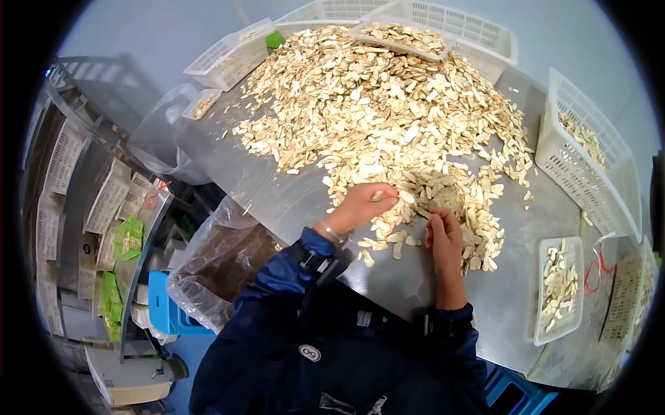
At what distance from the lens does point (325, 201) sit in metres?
0.510

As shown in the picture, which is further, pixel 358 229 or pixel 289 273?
pixel 358 229

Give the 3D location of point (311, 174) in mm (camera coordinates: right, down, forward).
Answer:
(-86, -80, 545)

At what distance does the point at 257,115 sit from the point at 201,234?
1.594ft

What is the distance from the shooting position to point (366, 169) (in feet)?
1.578

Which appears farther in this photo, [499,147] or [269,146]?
[269,146]

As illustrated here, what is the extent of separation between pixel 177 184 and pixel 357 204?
2178mm

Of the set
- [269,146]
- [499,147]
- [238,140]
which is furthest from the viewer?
[238,140]

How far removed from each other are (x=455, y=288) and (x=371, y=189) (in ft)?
0.790

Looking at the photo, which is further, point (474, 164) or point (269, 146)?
point (269, 146)

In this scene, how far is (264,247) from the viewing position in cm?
108.9

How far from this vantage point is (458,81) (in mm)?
434

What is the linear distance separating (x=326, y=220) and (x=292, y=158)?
27.7 centimetres

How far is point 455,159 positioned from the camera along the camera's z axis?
49.3 cm

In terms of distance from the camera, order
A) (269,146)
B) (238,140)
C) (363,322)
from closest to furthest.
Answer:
(363,322) → (269,146) → (238,140)

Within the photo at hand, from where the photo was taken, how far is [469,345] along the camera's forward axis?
10.94 inches

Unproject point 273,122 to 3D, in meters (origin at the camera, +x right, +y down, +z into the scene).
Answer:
(-0.231, -0.273, 0.633)

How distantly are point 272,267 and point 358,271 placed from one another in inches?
7.06

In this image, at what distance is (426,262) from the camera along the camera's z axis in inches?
16.43

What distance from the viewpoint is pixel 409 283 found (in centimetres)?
40.9

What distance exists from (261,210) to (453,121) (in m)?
0.567

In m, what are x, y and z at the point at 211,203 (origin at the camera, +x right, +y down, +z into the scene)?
(-1.089, -0.016, 1.503)

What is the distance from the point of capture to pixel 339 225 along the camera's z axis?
36.2cm
